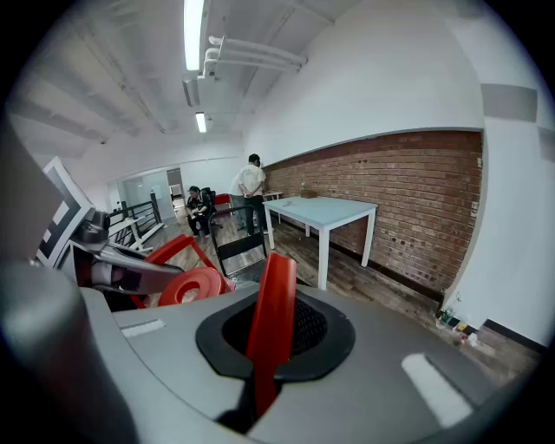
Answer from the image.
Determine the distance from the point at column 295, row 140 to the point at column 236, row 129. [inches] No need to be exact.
140 in.
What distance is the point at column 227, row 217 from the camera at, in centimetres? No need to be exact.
417 cm.
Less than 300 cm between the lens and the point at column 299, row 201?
Yes.
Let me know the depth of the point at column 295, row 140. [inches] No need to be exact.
74 in.
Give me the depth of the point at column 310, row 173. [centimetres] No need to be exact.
198 cm.
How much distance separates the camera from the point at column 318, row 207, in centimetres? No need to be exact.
123 cm.
